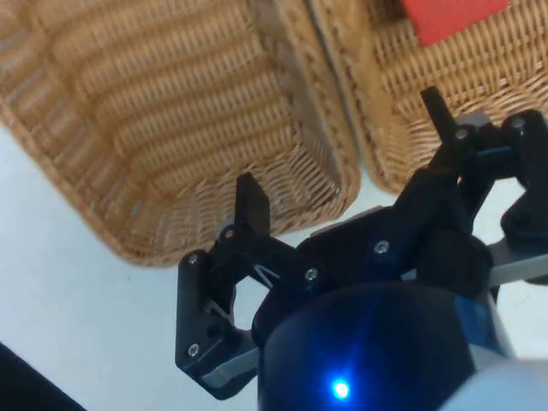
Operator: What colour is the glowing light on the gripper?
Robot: Bright blue
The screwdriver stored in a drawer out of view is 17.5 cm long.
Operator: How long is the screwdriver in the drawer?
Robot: 17.5 cm
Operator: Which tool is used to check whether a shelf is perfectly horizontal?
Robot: A spirit level
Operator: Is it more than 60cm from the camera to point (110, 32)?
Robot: no
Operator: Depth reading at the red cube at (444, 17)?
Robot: around 29.1cm
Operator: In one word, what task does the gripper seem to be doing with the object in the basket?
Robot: Picking
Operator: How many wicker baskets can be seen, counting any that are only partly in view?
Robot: There are two wicker baskets.
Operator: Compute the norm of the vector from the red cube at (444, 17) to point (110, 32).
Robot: around 21.2cm
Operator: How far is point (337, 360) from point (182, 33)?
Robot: around 29.6cm
